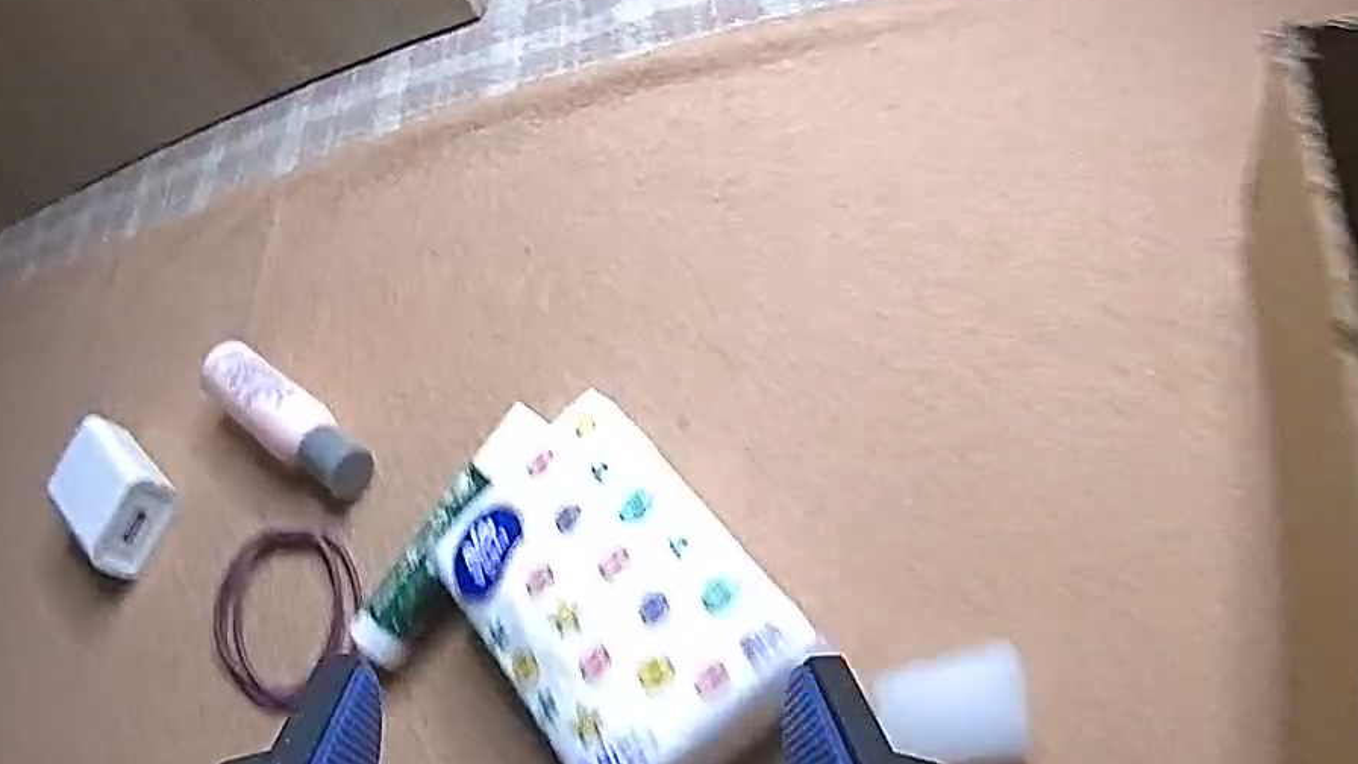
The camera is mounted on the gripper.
Q: How broad is the tissue pack at (628,611), in metres? Round it.
A: To fit around the tissue pack at (628,611), the fingers should spread 0.05 m.
Q: Where along the depth axis is the open cardboard box at (1317,325), counting from the camera, in metres? Round it.
A: The open cardboard box at (1317,325) lies at roughly 0.11 m from the camera.
Q: The white cap at (955,701) — depth, in metres? Round it.
A: By my estimate, the white cap at (955,701) is 0.16 m from the camera.
